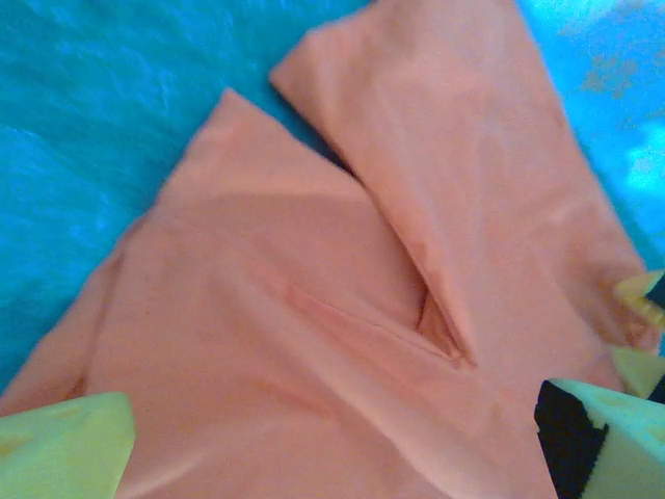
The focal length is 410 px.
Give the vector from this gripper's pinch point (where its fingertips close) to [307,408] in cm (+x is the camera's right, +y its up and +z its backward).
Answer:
(-1.3, -5.4, -13.6)

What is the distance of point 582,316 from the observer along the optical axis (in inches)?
16.47

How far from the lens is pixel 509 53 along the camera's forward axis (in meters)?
0.398

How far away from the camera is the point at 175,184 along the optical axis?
0.664 feet

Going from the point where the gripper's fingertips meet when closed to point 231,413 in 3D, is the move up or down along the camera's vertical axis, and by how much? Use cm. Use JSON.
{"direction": "down", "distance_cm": 4.7}

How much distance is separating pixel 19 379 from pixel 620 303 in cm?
55.4

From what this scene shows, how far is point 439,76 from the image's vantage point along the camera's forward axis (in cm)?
31.5

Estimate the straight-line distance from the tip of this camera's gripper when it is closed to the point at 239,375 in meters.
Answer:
0.129

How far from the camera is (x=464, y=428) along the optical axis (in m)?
0.279

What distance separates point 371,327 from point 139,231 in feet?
0.482

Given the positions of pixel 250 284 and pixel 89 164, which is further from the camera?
pixel 250 284

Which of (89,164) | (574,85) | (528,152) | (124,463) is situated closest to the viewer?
(124,463)

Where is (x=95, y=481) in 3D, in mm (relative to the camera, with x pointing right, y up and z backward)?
(-46, -46, -80)

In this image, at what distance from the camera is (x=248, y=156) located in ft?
0.745

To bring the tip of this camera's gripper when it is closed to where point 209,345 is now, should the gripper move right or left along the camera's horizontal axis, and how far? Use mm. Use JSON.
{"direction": "left", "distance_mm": 60}

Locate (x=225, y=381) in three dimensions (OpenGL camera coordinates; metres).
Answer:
(-0.051, -0.066, -0.206)

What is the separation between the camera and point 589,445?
75 mm

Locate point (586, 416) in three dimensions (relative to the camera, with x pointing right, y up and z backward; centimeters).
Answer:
(4.8, -3.1, -7.5)

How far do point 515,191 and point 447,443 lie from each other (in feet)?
0.766

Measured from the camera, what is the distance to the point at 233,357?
209mm

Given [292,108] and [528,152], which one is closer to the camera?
[292,108]

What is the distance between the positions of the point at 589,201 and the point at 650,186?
14.5 cm

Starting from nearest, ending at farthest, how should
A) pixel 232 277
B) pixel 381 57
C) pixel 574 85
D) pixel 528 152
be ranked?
pixel 232 277 < pixel 381 57 < pixel 528 152 < pixel 574 85

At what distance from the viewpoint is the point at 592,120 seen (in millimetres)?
482

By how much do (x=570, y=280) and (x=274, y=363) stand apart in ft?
1.119

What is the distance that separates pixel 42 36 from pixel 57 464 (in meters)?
0.185

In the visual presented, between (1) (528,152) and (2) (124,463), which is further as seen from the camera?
(1) (528,152)
